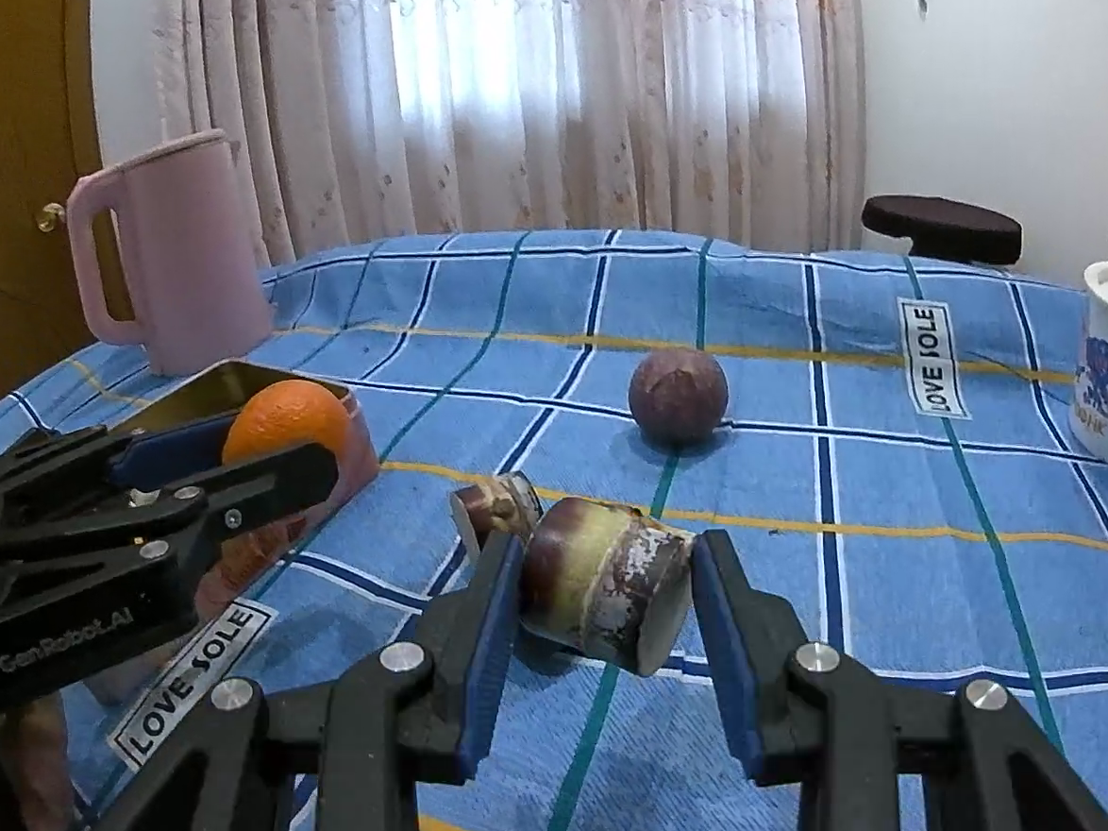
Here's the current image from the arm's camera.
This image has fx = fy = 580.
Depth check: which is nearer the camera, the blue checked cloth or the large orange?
large orange

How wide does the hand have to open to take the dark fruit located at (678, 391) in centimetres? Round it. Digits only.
5

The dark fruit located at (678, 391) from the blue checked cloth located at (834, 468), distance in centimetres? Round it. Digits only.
9

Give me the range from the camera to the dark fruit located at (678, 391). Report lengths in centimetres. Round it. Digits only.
28

